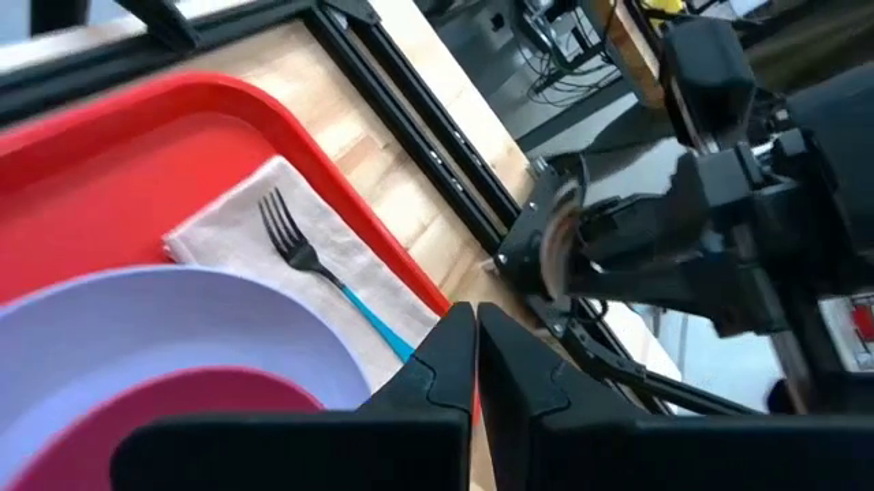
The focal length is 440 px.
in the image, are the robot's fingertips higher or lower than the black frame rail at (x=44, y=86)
The robot's fingertips are lower in the image.
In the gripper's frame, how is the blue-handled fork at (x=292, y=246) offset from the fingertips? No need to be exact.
You'd move 12 centimetres left, 6 centimetres down and 22 centimetres forward.
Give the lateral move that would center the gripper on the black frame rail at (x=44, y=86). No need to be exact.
24 centimetres left, approximately.
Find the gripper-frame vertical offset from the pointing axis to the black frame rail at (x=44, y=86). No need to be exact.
The gripper's vertical error to the black frame rail at (x=44, y=86), expressed in its own frame, is 6 centimetres up.
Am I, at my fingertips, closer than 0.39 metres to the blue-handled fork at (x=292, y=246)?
Yes
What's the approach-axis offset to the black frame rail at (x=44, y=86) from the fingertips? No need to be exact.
That'd be 17 centimetres.
